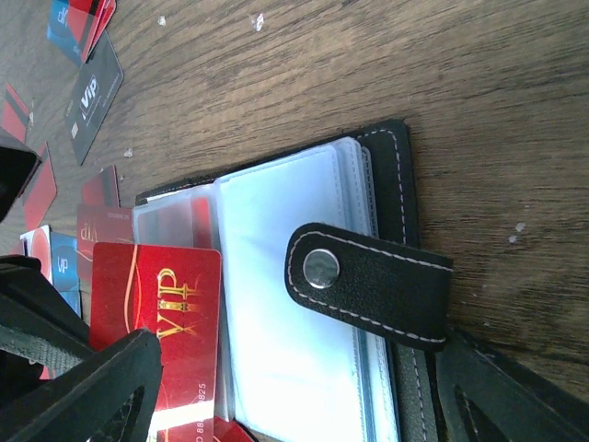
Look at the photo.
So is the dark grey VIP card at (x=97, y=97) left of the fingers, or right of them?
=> The dark grey VIP card at (x=97, y=97)? left.
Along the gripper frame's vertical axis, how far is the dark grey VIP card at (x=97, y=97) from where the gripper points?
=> It's 4.6 cm up in the gripper's frame.
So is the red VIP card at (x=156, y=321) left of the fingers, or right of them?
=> The red VIP card at (x=156, y=321)? left.
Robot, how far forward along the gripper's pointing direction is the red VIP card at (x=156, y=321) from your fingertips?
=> 3.6 cm from the fingertips.
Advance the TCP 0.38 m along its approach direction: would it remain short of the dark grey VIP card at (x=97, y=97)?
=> No
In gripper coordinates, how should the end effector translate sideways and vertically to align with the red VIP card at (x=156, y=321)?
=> Go 5.4 cm left and 2.2 cm down.
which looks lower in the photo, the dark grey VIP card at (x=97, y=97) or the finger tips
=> The finger tips are lower in the photo.
